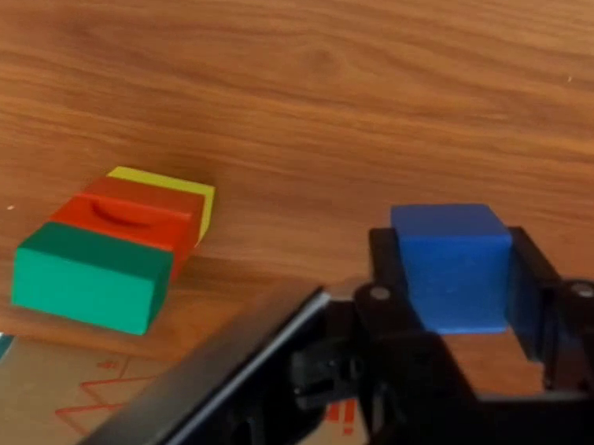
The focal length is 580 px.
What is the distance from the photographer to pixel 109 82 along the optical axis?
355mm

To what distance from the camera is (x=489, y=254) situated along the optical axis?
0.510ft

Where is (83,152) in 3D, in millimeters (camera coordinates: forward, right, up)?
(374, -131, 44)

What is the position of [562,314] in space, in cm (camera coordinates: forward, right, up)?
(11.6, 5.5, -1.9)

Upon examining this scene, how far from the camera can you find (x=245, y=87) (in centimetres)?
34.6

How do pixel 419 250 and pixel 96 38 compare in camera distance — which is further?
pixel 96 38

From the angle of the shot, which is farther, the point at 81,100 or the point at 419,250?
the point at 81,100

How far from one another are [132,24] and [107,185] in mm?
97

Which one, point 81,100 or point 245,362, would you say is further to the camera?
point 81,100

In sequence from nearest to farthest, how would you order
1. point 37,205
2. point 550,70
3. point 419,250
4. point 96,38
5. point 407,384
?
point 407,384, point 419,250, point 550,70, point 96,38, point 37,205

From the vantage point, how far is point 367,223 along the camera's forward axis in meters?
0.37

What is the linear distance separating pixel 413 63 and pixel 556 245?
0.497ft

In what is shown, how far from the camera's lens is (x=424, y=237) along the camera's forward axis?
0.515ft

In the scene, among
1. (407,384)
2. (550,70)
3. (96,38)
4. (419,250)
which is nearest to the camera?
(407,384)

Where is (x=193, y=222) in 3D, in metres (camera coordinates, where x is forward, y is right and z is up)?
(0.311, -0.054, 0.000)

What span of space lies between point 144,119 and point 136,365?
0.573 feet

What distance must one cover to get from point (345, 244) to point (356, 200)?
0.103ft

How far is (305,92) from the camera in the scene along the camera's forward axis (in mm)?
343

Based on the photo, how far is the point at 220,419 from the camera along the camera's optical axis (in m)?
0.09

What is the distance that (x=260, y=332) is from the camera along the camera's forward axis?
0.11 meters

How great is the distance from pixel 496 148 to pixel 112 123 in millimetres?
236

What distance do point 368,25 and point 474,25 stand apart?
6.0 cm

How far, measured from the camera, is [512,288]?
0.15 m
